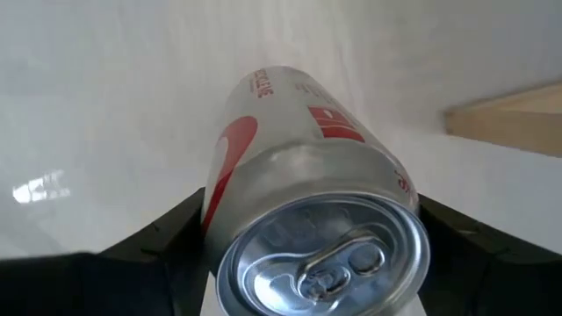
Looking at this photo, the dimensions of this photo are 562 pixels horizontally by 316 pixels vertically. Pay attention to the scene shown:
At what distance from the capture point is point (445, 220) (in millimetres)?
77

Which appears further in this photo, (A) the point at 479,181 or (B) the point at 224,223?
(A) the point at 479,181

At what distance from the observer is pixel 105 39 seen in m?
0.20

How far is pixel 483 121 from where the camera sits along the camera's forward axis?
0.609 ft

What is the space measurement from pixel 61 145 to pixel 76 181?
0.096ft

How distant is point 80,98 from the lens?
0.21m

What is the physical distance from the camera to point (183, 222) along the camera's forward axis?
7.5 centimetres

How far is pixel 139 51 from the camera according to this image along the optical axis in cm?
20.4

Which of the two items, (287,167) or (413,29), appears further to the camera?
(413,29)

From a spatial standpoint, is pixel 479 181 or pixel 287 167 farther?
pixel 479 181

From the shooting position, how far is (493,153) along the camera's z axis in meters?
0.22

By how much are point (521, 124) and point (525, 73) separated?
0.273ft

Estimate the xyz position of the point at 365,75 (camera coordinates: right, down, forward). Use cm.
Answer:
(6.3, -6.1, 20.9)

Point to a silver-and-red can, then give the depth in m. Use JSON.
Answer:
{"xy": [306, 219], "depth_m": 0.070}

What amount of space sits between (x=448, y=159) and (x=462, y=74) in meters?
0.06

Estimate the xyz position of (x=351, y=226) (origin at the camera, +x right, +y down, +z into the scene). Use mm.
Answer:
(18, 17, 72)

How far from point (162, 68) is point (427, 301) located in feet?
0.68

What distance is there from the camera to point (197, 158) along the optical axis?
21.8 centimetres
